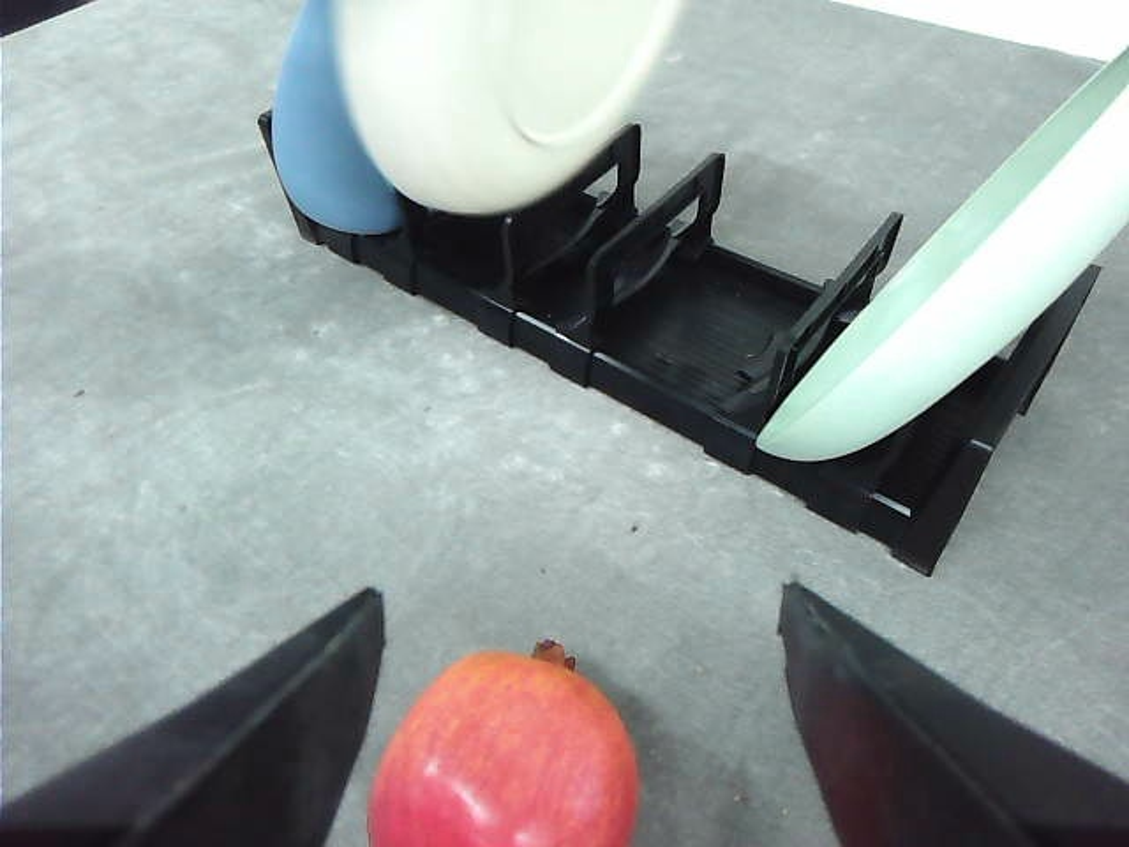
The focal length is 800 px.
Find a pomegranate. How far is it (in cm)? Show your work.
Pixel: (505, 750)
Opposite edges: (390, 742), (630, 742)
Apparent size = 630 − 390 = 240 px
Actual size ≈ 6.9 cm
Distance from the camera = focal length × actual size / apparent size = 800 × 6.9 / 240 = 23.0 cm
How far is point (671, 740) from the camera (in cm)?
28.3
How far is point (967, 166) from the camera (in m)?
0.501
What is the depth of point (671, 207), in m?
0.374
